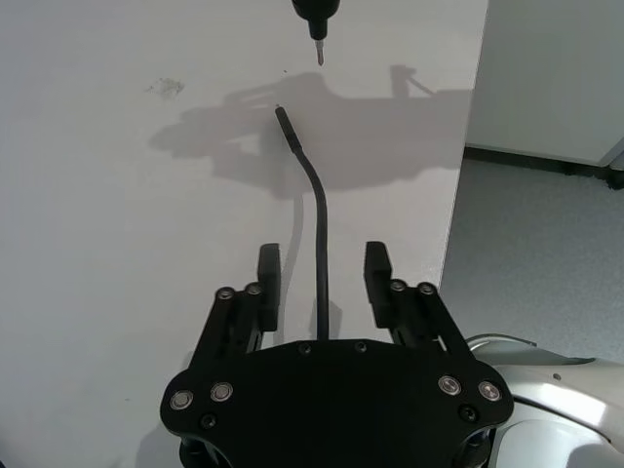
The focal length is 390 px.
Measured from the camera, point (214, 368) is 10.9 cm away.
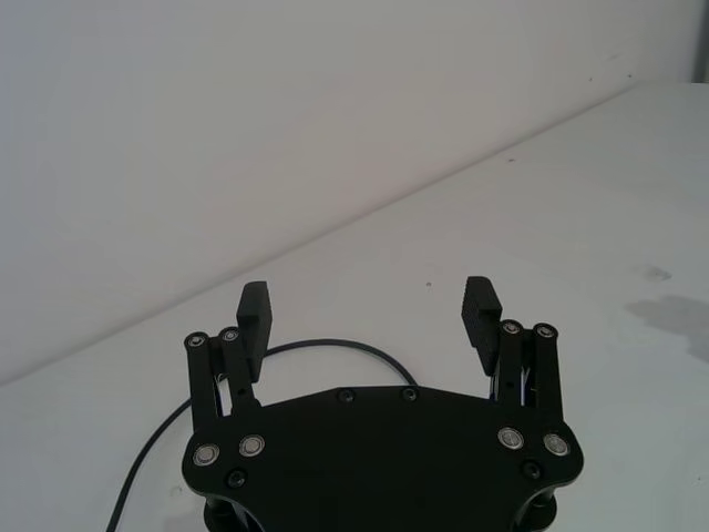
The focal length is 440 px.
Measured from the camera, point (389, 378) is 40.1 cm away.
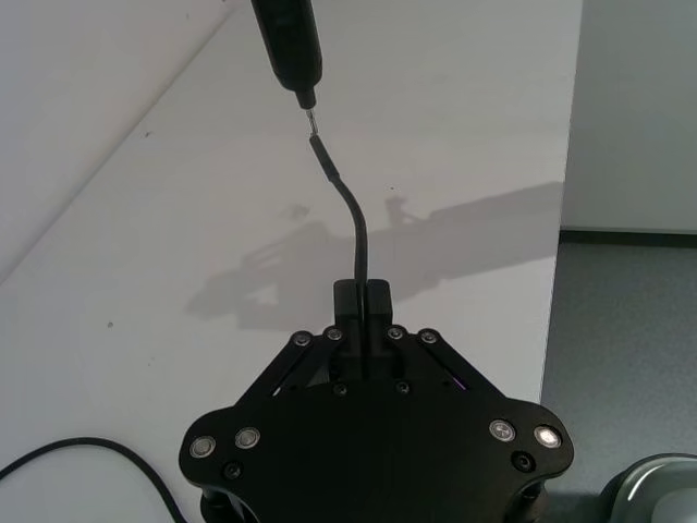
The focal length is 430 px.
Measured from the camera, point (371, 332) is 15.0 cm away.
